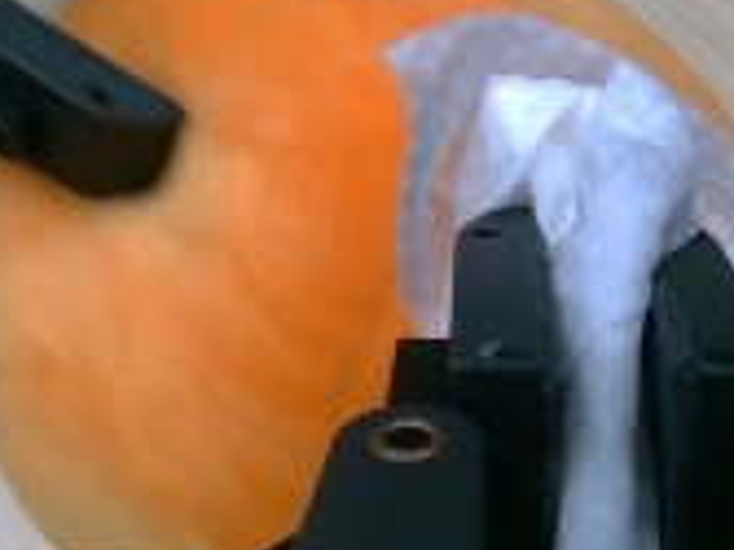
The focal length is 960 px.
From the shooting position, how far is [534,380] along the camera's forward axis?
0.239 ft

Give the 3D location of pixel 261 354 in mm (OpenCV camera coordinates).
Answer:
(-10, 8, 101)

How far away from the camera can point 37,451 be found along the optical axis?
0.116m

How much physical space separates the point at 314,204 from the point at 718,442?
52 mm

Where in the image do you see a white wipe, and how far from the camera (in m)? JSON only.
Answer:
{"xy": [604, 235], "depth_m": 0.090}

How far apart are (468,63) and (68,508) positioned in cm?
7.0

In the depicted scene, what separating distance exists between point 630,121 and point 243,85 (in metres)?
0.047

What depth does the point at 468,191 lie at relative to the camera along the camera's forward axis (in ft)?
0.349

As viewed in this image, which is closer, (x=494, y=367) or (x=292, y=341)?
(x=494, y=367)

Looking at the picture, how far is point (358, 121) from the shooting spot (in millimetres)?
111

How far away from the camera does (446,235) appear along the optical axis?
106 mm

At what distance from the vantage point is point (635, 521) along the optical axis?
0.081 meters

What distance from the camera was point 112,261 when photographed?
0.113 meters

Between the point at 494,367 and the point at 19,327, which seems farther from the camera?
the point at 19,327

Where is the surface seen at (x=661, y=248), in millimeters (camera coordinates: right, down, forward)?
(29, -3, 91)

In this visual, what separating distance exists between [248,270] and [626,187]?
4.1 centimetres

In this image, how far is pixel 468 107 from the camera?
0.112 metres
